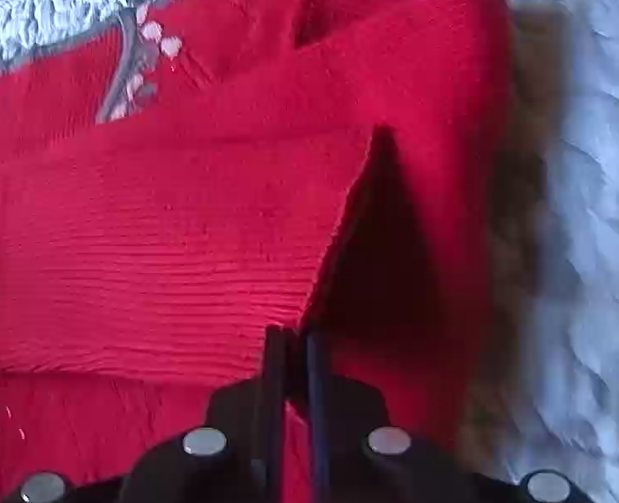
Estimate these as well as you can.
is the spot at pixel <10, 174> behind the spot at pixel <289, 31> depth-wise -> yes
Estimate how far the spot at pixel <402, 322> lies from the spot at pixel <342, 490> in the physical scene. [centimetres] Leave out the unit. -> 7.1
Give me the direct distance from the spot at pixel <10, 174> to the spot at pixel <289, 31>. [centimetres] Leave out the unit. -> 16.0
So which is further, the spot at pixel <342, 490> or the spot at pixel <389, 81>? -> spot at pixel <389, 81>
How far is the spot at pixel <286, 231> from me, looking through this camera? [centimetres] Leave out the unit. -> 15.2
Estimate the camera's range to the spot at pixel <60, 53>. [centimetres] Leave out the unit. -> 27.2
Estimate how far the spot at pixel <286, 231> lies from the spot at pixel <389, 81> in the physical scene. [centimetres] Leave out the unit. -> 5.7
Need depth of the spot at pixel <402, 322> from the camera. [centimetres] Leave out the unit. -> 14.1
